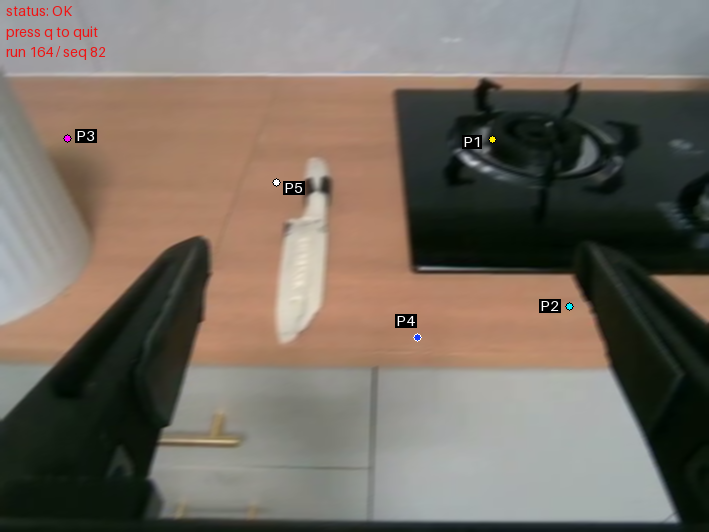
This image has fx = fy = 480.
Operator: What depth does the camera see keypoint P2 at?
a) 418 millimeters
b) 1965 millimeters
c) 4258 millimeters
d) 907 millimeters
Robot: a) 418 millimeters
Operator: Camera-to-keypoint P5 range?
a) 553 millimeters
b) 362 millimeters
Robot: a) 553 millimeters
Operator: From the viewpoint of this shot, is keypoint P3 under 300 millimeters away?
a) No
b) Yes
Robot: a) No
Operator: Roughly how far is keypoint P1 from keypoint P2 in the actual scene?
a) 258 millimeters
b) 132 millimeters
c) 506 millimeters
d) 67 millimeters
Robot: a) 258 millimeters
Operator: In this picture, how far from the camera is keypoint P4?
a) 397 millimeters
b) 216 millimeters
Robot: a) 397 millimeters
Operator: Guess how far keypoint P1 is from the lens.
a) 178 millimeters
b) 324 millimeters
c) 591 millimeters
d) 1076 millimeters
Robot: c) 591 millimeters
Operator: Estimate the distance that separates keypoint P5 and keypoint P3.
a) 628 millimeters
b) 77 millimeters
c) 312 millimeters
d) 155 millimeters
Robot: c) 312 millimeters
